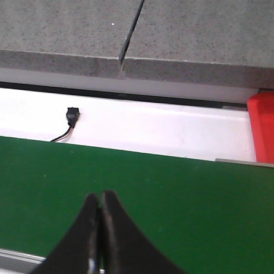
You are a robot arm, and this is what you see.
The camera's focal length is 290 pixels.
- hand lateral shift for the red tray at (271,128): 267 millimetres to the right
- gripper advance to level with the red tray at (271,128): 345 millimetres
